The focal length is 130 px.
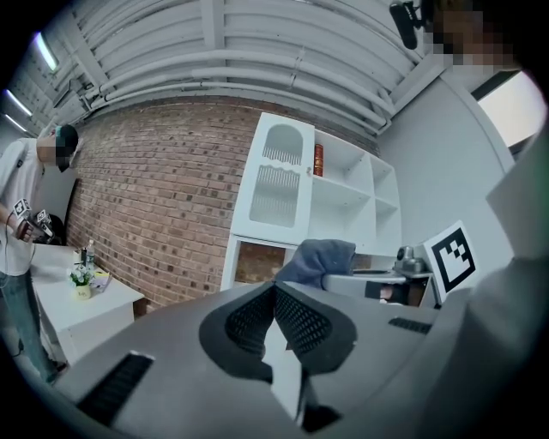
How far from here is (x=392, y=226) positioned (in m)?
0.704

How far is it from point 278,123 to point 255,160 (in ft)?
0.896

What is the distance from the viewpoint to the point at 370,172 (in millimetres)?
671

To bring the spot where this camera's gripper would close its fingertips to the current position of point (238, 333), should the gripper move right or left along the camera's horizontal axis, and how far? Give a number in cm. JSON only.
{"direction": "left", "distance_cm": 2.9}

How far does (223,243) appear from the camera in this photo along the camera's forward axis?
2.458 ft

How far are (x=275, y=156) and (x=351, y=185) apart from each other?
597 mm

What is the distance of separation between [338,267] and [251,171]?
47.6 centimetres

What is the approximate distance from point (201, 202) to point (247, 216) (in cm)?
47.4

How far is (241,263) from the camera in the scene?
75.0 centimetres

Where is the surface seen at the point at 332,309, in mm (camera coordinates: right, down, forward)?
(32, 51, 60)

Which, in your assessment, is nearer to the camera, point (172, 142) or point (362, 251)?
point (362, 251)

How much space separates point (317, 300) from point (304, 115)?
148.3 cm

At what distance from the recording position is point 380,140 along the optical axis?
1161 millimetres

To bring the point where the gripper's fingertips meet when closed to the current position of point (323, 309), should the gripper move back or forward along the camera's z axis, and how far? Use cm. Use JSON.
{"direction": "back", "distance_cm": 4.8}

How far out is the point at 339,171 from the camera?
89.9 cm

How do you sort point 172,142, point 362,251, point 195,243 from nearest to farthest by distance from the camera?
point 362,251 → point 195,243 → point 172,142

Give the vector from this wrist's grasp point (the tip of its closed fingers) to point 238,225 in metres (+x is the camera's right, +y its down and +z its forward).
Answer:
(-0.142, -0.030, 0.359)

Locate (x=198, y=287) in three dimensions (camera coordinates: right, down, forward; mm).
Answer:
(-465, 425, 676)

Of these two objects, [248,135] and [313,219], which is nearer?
[313,219]

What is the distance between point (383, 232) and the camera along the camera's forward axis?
76.0 centimetres

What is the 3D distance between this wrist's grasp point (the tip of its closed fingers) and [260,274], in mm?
717

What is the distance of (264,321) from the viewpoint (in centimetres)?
8.7

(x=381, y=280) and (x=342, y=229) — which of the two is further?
(x=342, y=229)

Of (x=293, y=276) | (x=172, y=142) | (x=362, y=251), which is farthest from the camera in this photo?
(x=172, y=142)

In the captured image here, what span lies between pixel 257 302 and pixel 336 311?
5.2cm

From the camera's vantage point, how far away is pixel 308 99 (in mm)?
925

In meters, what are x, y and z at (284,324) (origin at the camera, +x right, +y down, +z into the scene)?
(0.008, 0.084, 0.085)
